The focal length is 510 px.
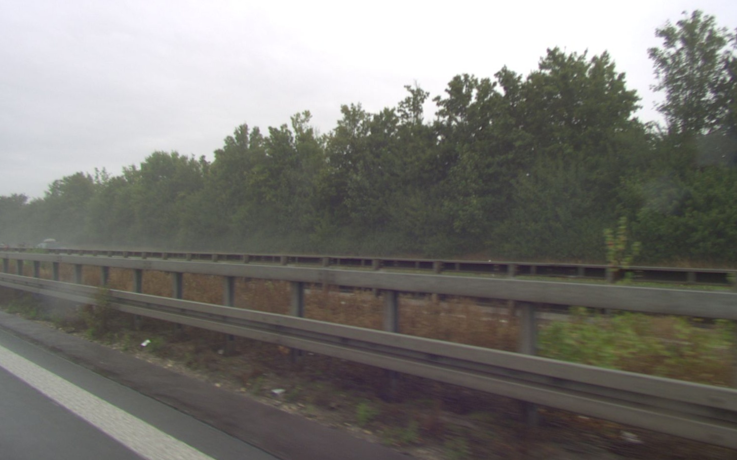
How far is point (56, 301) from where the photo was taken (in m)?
10.8

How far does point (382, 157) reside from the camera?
131 feet

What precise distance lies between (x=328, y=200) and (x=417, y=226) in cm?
1065

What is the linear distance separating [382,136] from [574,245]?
1997 centimetres

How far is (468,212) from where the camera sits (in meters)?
31.4

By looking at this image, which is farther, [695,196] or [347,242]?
[347,242]

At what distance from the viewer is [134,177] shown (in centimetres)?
6471

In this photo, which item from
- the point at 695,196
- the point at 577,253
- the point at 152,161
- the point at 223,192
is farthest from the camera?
the point at 152,161

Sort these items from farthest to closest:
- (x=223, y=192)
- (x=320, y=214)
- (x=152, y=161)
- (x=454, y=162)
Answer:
(x=152, y=161)
(x=223, y=192)
(x=320, y=214)
(x=454, y=162)

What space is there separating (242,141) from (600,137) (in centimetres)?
3759

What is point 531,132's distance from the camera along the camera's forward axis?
31.8m

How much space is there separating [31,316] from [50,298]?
0.93 meters

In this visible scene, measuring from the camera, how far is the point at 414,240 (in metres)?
35.6

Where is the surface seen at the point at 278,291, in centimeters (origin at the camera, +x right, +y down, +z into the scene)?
(-150, 101, 853)

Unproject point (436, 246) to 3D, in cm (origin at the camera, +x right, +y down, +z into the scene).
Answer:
(456, 104, 3355)

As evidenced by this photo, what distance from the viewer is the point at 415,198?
36.1 meters

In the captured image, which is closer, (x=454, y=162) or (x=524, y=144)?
(x=524, y=144)

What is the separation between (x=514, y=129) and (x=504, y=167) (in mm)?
2609

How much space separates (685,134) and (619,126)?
3.75 metres

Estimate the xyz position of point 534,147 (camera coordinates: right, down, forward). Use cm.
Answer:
(1040, -506, 3144)

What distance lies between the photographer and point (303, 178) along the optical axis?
147 ft

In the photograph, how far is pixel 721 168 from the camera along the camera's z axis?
24062 millimetres

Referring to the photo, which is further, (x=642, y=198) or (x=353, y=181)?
(x=353, y=181)
